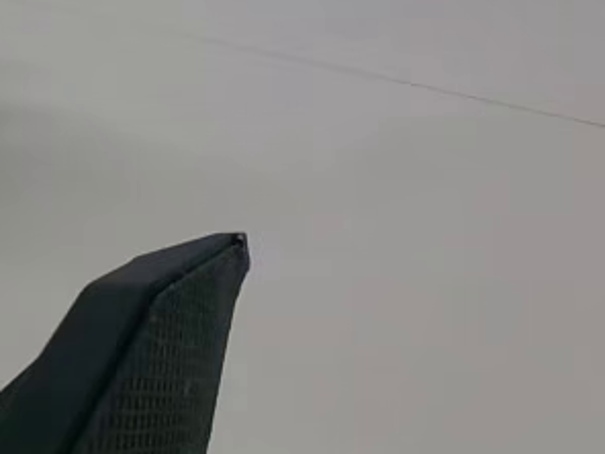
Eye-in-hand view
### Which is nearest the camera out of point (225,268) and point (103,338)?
Point (103,338)

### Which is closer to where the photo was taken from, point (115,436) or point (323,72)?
Point (115,436)

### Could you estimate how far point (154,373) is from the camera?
7.7 centimeters

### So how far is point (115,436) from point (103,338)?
0.9 centimeters

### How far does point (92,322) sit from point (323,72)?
28.1 centimeters

